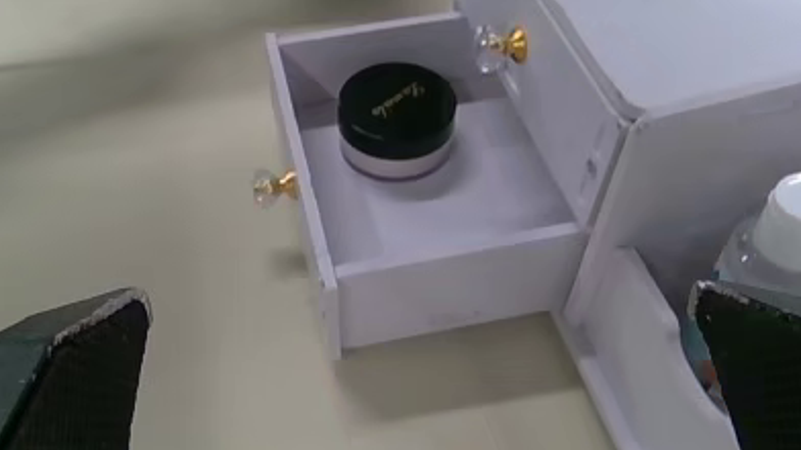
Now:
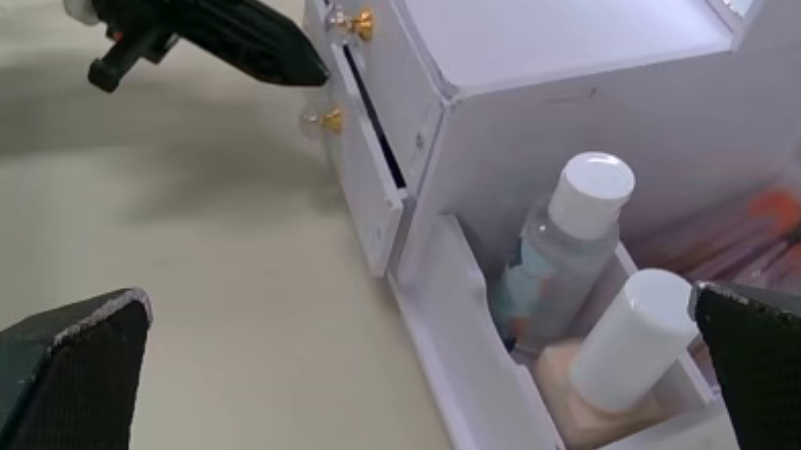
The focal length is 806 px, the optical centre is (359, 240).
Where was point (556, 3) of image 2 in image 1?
[738, 7]
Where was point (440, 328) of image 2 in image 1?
[621, 373]
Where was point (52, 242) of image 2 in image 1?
[198, 292]
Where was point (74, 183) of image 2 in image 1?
[217, 229]
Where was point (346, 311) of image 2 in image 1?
[509, 356]
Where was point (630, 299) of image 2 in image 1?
out of view
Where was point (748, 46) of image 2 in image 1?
out of view
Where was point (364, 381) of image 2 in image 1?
[536, 432]
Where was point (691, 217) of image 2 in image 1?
out of view
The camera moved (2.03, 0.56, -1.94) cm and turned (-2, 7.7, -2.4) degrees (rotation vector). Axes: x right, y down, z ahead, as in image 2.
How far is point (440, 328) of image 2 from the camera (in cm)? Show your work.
In image 1: (621, 373)
Lens distortion: small
Without the rotation = (621, 373) rotated by (2, -7.7, 2.4) degrees = (500, 349)
Parallax in x = 500 - 440 = 60 px
Pixels from centre = 500 - 359 = 141 px
Depth = (focal length * move right - pixels from centre * move ahead) / parallax = (806 * 2.03 - 141 * (-1.94)) / 60 = (1636.18 - (-273.54)) / 60 = 1909.72 / 60 = 31.8 cm
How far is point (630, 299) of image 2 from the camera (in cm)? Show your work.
In image 1: out of view, so can't triangulate
Depth ~ 22.6 cm
